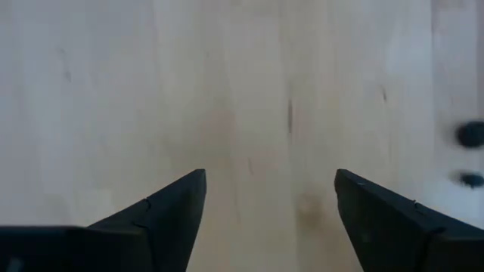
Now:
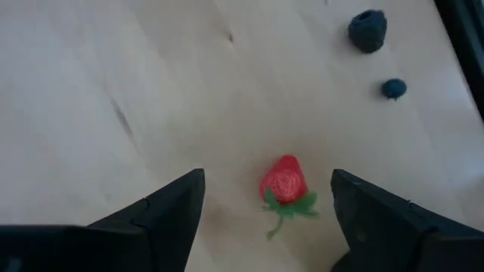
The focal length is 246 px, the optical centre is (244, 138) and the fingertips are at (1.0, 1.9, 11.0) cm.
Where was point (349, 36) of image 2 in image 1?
[456, 132]
